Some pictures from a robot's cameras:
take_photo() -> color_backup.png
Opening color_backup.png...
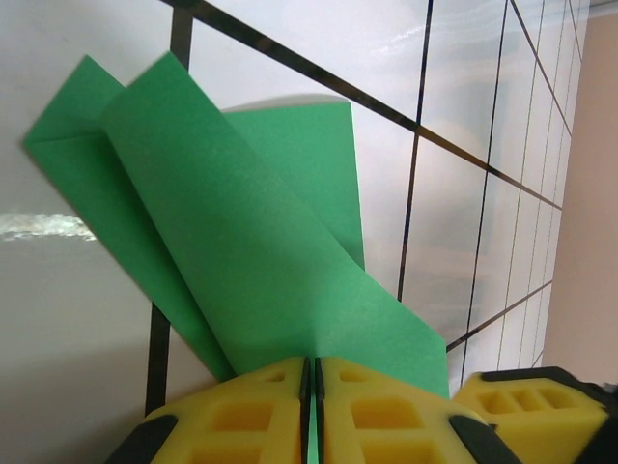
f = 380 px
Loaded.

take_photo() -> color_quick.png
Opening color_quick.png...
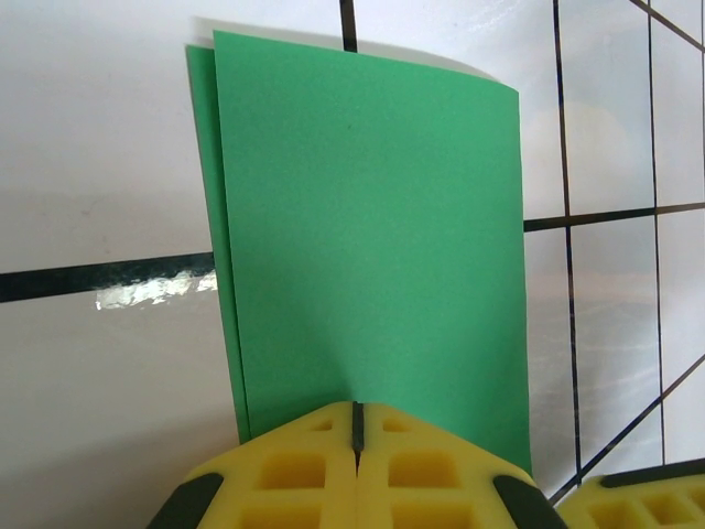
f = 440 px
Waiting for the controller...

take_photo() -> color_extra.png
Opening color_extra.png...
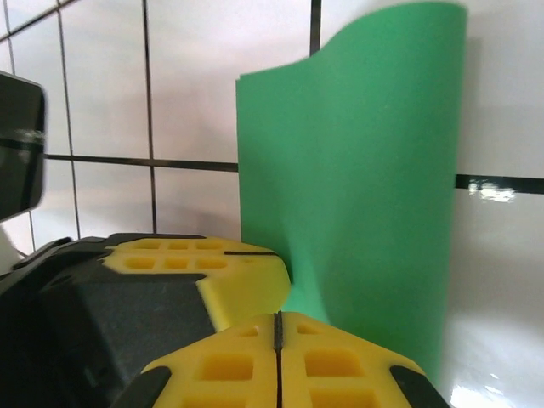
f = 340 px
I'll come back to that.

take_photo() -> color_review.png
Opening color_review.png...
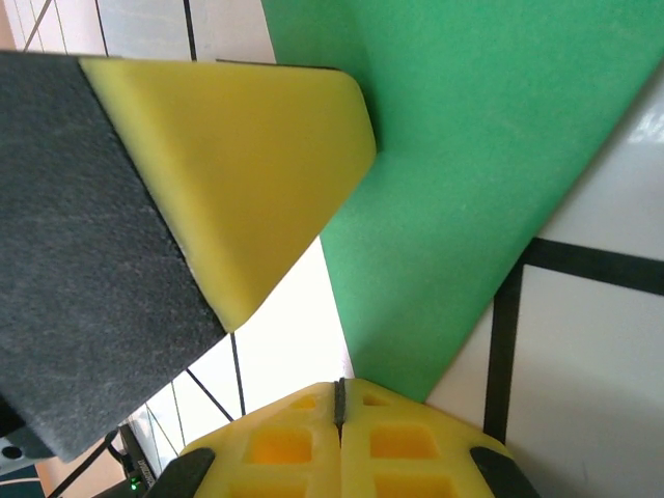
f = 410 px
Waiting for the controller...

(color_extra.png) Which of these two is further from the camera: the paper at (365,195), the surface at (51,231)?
The surface at (51,231)

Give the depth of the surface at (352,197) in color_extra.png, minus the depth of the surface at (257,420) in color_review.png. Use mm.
35 mm

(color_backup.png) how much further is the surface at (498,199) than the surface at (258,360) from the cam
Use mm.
166 mm

